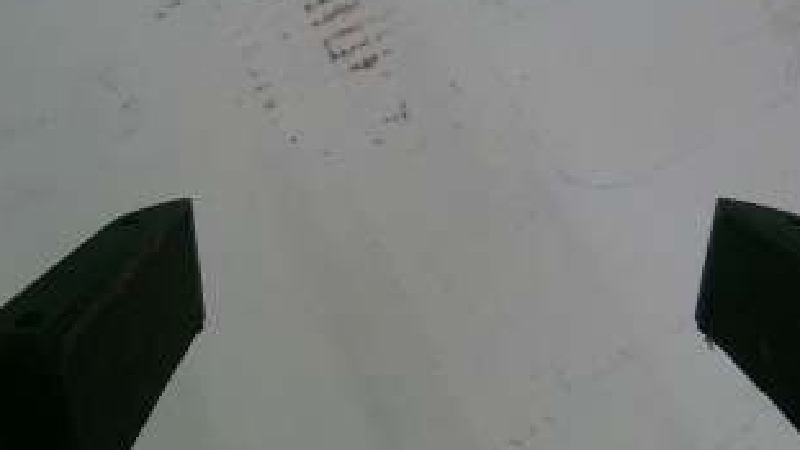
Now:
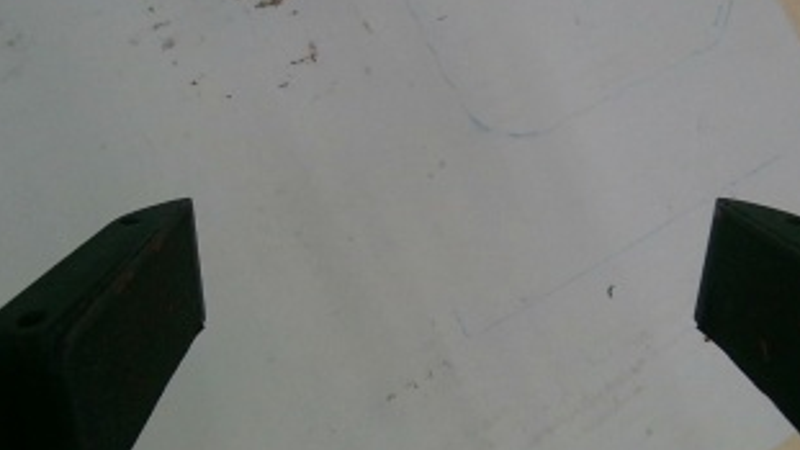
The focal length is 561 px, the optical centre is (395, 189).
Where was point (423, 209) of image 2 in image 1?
[516, 260]
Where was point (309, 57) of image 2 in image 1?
[401, 115]
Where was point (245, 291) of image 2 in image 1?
[345, 343]
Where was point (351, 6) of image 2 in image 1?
[438, 68]
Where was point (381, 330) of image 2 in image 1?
[482, 384]
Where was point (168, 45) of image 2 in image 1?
[269, 105]
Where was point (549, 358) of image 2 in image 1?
[654, 414]
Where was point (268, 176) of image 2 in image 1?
[365, 228]
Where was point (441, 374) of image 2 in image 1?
[544, 430]
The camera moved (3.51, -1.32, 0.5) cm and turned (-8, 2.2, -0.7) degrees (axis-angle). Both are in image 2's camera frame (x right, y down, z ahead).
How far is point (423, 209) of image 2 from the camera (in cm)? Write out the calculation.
In image 1: (516, 260)
Lens distortion: small
Without the rotation = (516, 260) rotated by (8, -2.2, 0.7) degrees = (492, 182)
Shift in x = 492 - 423 = 69 px
Pixels from centre = 492 - 395 = 97 px
Depth = (focal length · move right - pixels from centre · move ahead) / shift = (561 · 3.51 - 97 · 0.5) / 69 = (1969.11 - 48.5) / 69 = 1920.61 / 69 = 27.8 cm
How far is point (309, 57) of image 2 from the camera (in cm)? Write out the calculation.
In image 1: (401, 115)
Lens distortion: small
Without the rotation = (401, 115) rotated by (8, -2.2, 0.7) degrees = (381, 33)
Shift in x = 381 - 309 = 72 px
Pixels from centre = 381 - 395 = -14 px
Depth = (focal length · move right - pixels from centre · move ahead) / shift = (561 · 3.51 - (-14) · 0.5) / 72 = (1969.11 - (-7)) / 72 = 1976.11 / 72 = 27.4 cm
